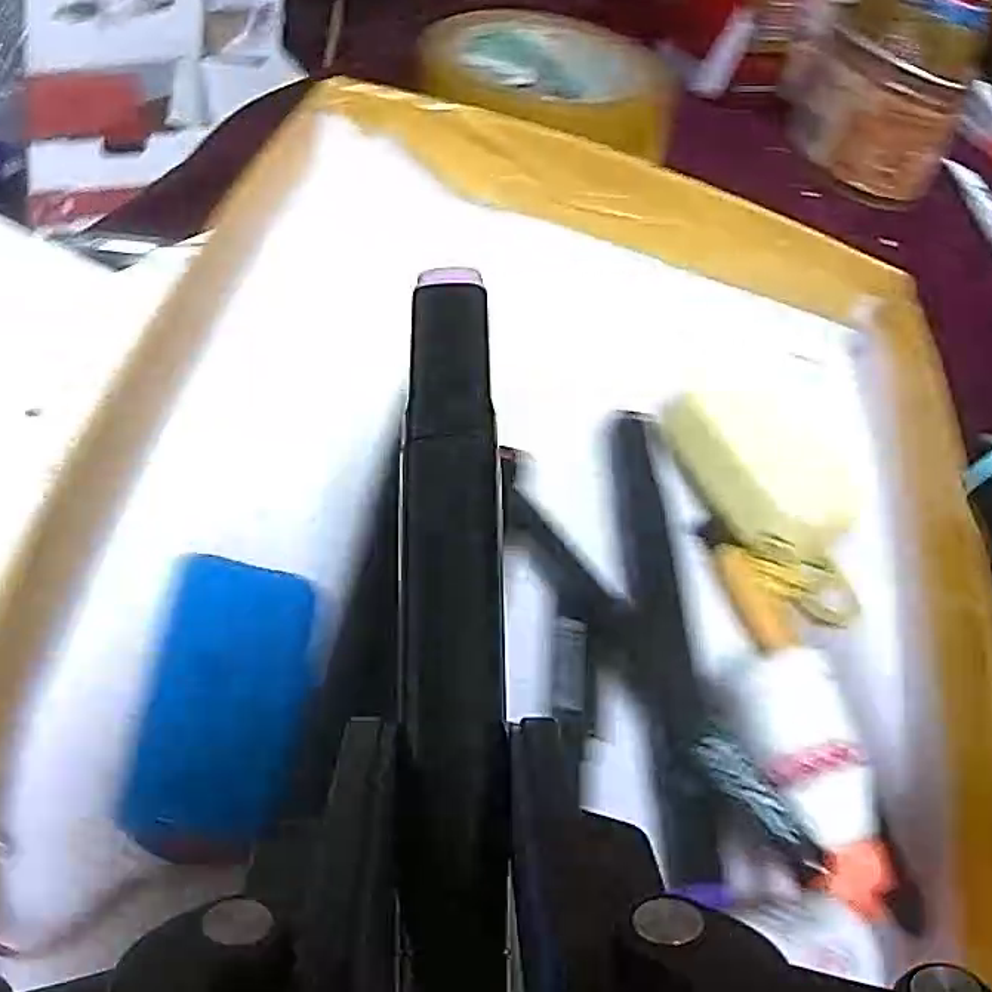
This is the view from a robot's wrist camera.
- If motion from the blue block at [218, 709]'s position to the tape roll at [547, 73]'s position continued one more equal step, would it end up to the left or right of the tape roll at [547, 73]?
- right
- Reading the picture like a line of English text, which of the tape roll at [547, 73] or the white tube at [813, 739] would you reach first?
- the tape roll
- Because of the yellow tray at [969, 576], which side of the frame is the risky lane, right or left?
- right
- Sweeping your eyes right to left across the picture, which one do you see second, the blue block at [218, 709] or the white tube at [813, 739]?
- the blue block
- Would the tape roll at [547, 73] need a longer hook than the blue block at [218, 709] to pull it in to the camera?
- yes
